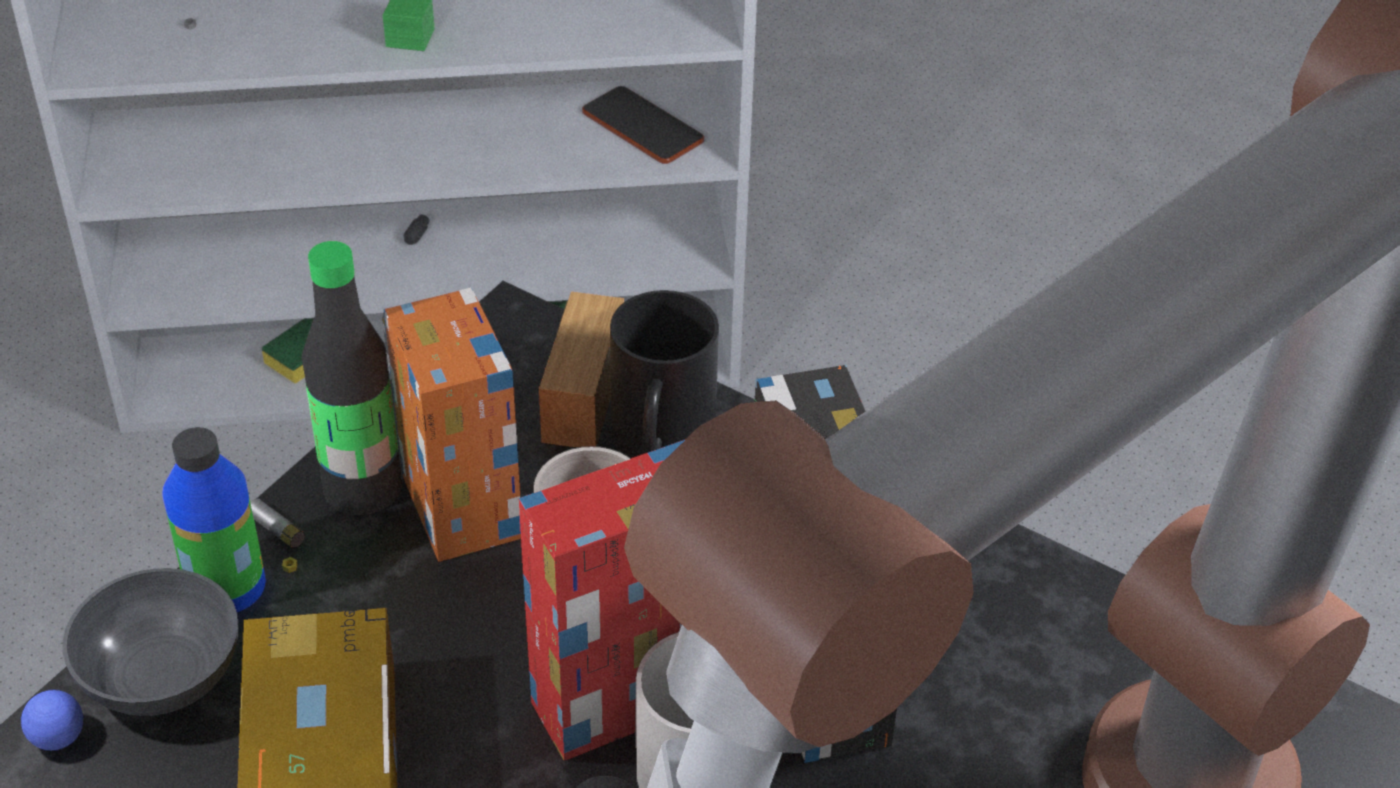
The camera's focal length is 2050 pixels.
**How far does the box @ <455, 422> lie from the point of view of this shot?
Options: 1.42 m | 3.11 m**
1.42 m

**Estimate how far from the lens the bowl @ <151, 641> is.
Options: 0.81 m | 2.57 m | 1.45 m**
1.45 m

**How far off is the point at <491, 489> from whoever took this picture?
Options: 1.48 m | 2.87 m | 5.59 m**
1.48 m

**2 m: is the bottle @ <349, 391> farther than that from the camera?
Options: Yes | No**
No

